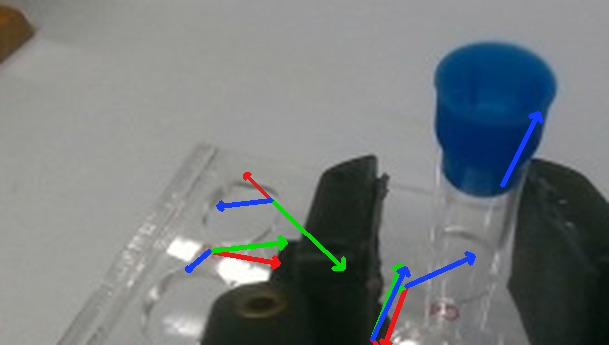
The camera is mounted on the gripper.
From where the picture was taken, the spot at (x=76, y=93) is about 28.9 centimetres away.
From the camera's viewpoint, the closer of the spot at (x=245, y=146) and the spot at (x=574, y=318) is the spot at (x=574, y=318).
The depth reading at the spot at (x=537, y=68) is 7.2 centimetres.
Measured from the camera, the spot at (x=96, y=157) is 25.9 centimetres away.
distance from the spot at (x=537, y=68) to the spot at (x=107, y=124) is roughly 22.9 centimetres
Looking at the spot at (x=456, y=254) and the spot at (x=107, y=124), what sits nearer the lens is the spot at (x=456, y=254).
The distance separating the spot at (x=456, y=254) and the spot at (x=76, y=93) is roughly 23.7 centimetres.
